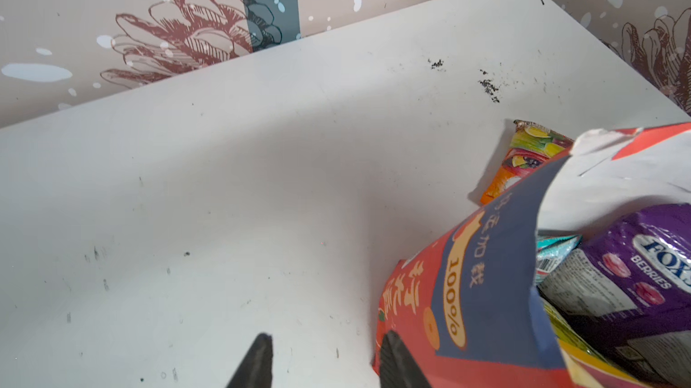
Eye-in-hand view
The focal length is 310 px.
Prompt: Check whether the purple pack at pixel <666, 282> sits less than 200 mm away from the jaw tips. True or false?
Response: False

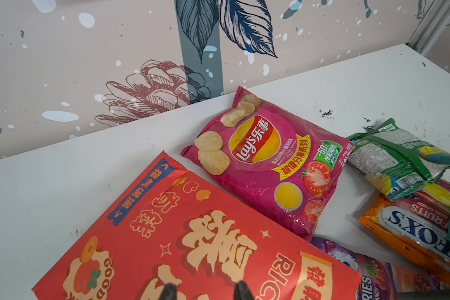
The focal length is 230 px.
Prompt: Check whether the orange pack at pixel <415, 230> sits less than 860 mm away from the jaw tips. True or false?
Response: True

